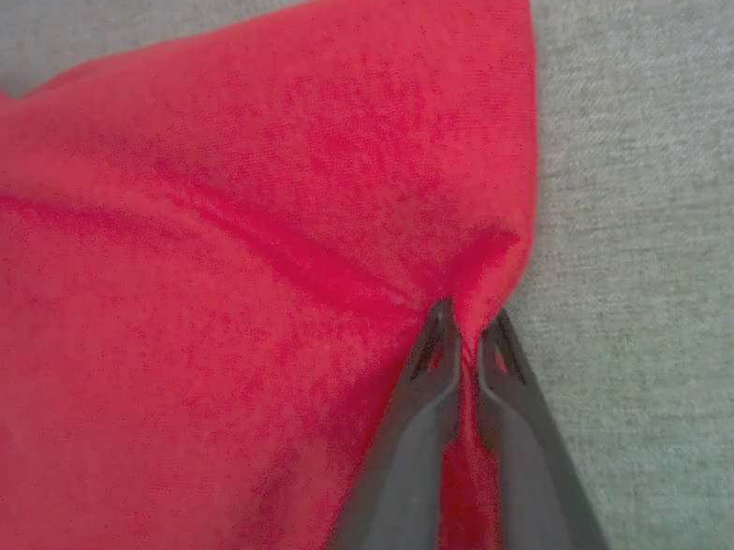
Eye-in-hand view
Farther one, pixel x=697, y=280 or the red jersey at x=224, y=244? -> The red jersey at x=224, y=244
please estimate depth for pixel x=636, y=527 -> 84 mm
Tell me the distance from the viewpoint to pixel x=148, y=408. -> 119 mm
need distance the red jersey at x=224, y=244 to pixel x=636, y=527 -> 108 mm
distance camera pixel x=123, y=173 -> 119 mm
Let me know the depth of pixel x=491, y=314. -> 89 mm
how far away is pixel x=697, y=280 from pixel x=148, y=408 -> 123 mm
So how far away from us is pixel x=644, y=224 in this picture? -> 79 mm
